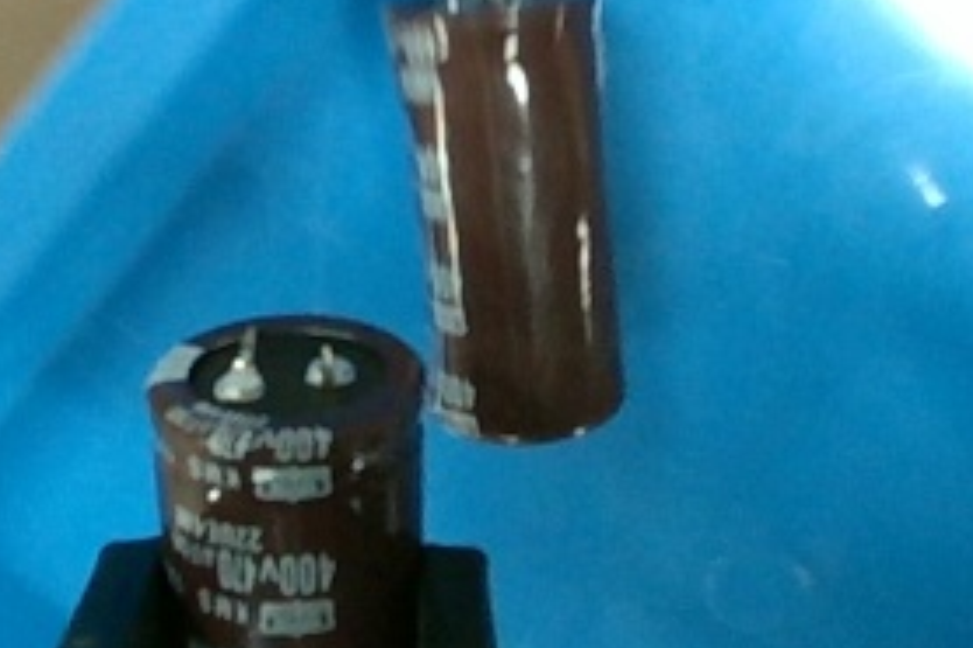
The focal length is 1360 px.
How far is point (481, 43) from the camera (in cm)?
17.3
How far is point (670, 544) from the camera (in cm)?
22.2
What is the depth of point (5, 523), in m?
0.231
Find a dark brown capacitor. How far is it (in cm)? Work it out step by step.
Pixel: (285, 527)
Edges: (166, 556), (421, 556)
Size in pixels = 421 − 166 = 255 px
Actual size ≈ 2.7 cm
Distance from the camera = focal length × actual size ÷ size in pixels = 1360 × 2.7 ÷ 255 = 14.4 cm
